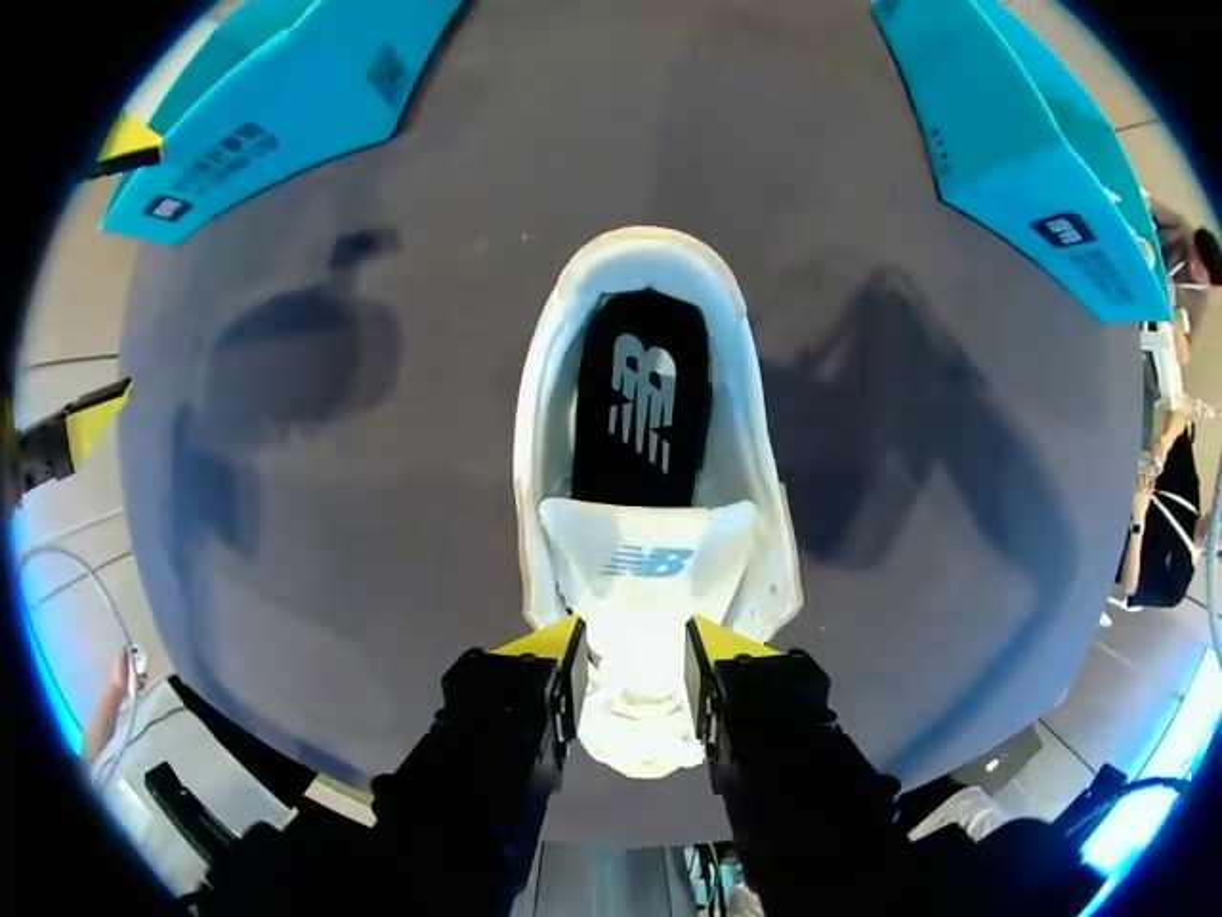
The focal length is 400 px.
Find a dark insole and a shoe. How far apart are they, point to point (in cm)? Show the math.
Dark insole: pixel (642, 377), depth ≈ 16.9 cm
Shoe: pixel (655, 524), depth ≈ 12.1 cm
Gap in the image plane ≈ 5.6 cm
Depth gap = 16.9 − 12.1 = 4.8 cm
Total distance = √(gap in the image plane² + depth gap²) = √(5.6² + 4.8²) = 7.4 cm
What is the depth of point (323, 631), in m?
0.233
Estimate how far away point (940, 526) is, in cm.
23.8
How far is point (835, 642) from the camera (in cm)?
24.9
